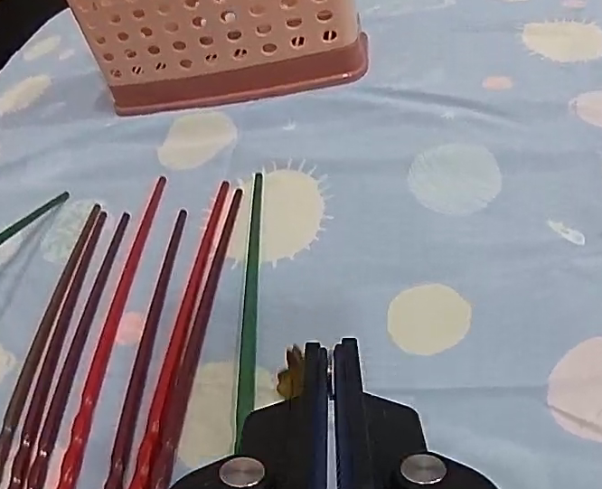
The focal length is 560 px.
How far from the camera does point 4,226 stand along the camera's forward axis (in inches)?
13.32

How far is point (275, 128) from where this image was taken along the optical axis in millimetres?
334

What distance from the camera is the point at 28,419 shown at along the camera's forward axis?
0.782 ft

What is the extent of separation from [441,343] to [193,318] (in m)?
0.113

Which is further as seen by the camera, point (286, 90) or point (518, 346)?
point (286, 90)

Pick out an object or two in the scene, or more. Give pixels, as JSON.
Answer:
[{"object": "small gold flower-headed utensil", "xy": [293, 371]}]

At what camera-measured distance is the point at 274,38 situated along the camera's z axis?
1.090 ft

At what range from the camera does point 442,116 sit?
0.306 metres

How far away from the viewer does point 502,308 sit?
0.736ft

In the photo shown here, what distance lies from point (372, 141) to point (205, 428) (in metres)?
0.177

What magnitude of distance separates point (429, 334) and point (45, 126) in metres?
0.339

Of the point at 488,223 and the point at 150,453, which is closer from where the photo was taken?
the point at 150,453

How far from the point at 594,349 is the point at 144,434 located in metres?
0.190

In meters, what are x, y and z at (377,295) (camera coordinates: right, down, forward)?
(0.033, 0.022, 0.244)

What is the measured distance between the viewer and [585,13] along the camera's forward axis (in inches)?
14.03

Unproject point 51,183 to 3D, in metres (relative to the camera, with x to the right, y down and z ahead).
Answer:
(-0.171, -0.040, 0.355)

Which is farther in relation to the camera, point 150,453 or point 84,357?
point 84,357

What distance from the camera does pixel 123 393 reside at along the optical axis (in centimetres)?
24.1
